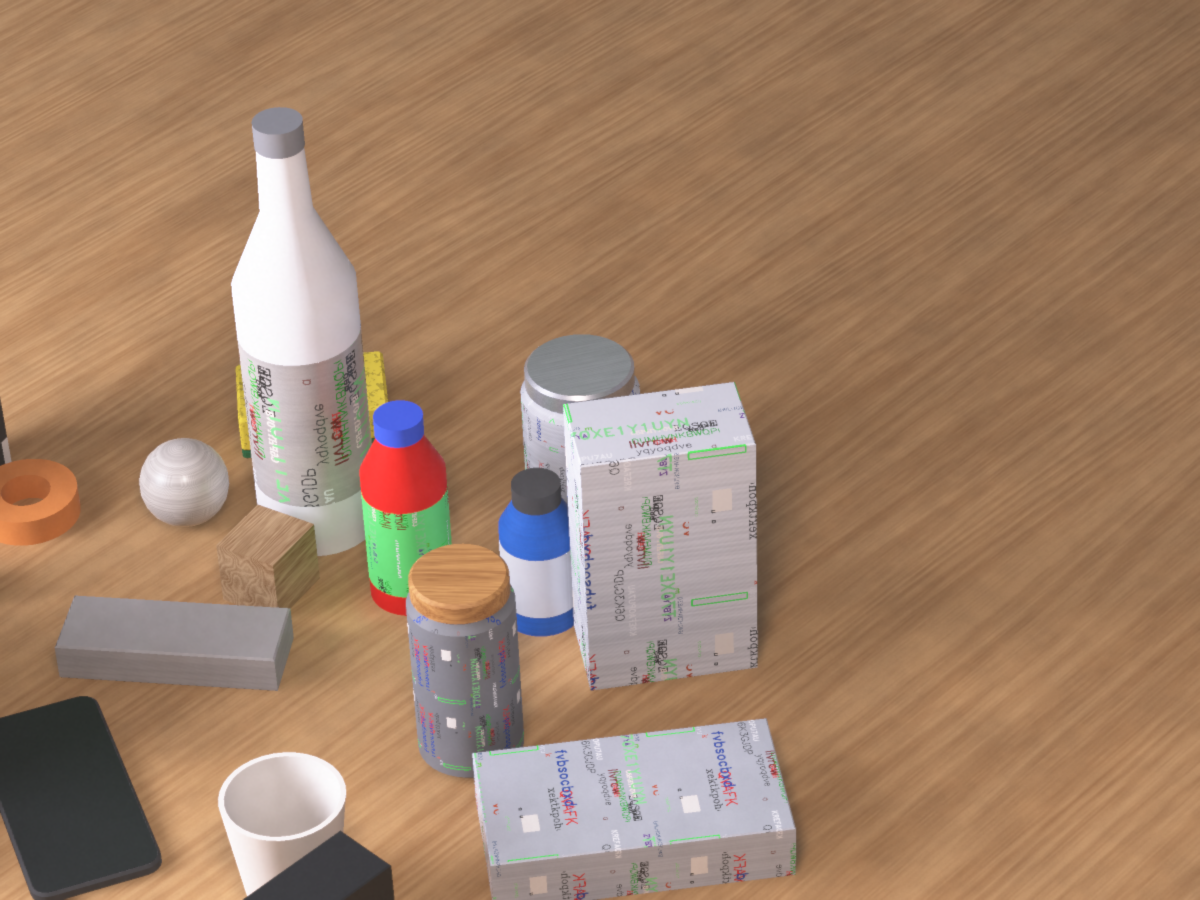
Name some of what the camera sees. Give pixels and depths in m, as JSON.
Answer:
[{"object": "box", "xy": [662, 534], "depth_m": 2.052}]

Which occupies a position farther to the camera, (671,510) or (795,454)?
(795,454)

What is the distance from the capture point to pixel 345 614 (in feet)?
7.15

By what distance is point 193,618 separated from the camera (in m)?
2.14

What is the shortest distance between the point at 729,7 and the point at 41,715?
0.92 meters

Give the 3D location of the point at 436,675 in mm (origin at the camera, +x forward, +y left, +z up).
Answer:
(2008, 93, -129)

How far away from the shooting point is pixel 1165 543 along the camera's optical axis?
2.21 meters

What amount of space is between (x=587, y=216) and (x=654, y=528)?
1.699 ft

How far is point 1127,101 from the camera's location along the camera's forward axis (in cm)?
261.5

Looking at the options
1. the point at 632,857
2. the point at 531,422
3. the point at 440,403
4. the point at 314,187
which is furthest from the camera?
the point at 314,187

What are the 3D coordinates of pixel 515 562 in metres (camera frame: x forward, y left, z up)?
(2.127, 0.051, -0.068)

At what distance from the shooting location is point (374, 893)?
187.5 centimetres

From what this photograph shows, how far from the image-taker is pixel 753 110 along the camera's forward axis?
103.23 inches

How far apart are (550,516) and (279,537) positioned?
179 mm

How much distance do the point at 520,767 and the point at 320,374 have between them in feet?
0.95

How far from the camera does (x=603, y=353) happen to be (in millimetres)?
2188

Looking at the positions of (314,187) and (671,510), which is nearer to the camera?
(671,510)

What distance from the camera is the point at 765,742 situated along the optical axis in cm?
202.1
